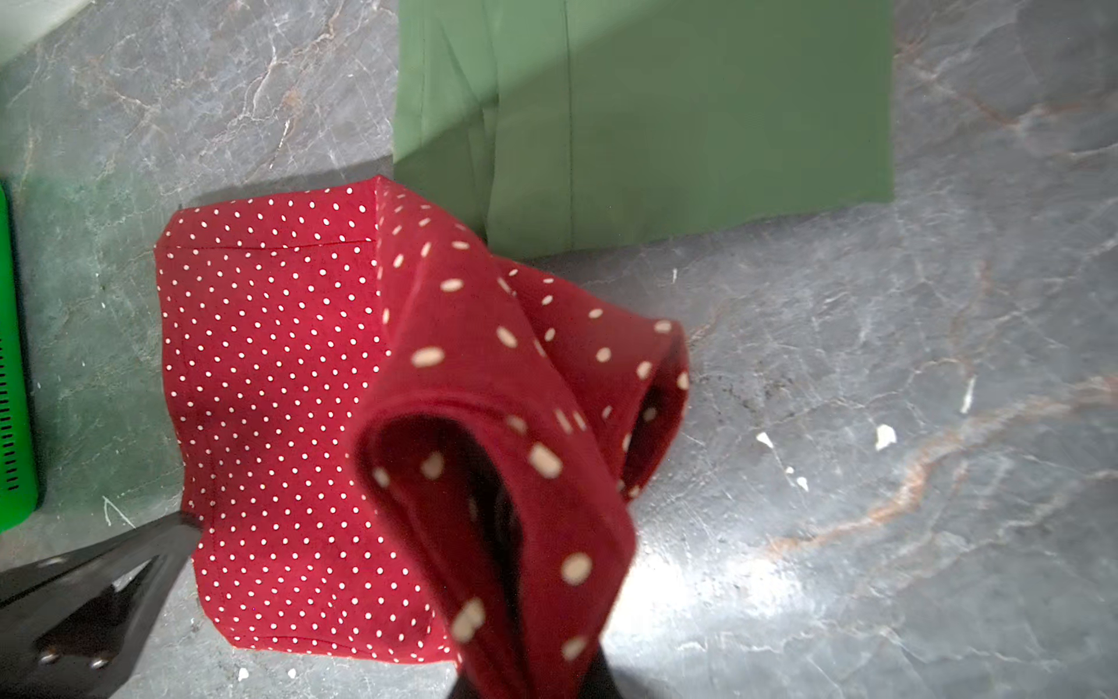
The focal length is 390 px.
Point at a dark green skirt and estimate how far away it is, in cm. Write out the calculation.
Location: (695, 122)
Edges: (393, 129), (890, 129)
Span in pixels = 890 - 393 = 497 px
Actual span ~ 24.1 cm
Depth = focal length * actual span / span in pixels = 390 * 24.1 / 497 = 18.9 cm
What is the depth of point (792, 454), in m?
0.184
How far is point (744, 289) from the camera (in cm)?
18.6
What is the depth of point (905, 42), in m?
0.162
